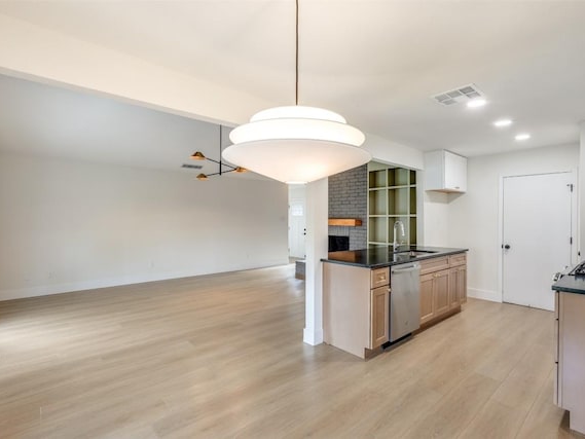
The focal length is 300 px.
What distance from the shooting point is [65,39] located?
186 cm

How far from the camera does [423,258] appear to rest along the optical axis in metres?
3.56

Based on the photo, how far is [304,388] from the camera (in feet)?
8.10

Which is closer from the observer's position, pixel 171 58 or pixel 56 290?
pixel 171 58

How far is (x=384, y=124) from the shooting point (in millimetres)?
3594

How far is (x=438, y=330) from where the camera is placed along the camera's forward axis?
370 centimetres

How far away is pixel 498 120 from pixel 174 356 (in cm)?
436

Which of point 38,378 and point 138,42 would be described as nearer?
point 138,42

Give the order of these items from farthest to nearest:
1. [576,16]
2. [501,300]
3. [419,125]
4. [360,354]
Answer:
[501,300]
[419,125]
[360,354]
[576,16]

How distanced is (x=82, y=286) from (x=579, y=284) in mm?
7229

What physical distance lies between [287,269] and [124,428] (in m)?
6.29

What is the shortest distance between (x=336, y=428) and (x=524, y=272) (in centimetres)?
437

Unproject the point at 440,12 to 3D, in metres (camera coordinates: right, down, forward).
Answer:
(0.81, -1.13, 1.63)

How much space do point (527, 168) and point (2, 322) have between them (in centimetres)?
788

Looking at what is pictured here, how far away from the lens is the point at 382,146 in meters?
4.11

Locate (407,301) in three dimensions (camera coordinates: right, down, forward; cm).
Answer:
(128, 91, 330)

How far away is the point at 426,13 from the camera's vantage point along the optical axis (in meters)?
1.64

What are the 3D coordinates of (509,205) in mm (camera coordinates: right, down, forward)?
(3524, -232, 4835)

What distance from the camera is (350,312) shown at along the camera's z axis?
311cm

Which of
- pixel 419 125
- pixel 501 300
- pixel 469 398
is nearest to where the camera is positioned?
pixel 469 398

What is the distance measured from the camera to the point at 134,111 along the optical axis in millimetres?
4594

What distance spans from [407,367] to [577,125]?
11.3 feet

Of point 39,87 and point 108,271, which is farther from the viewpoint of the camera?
point 108,271
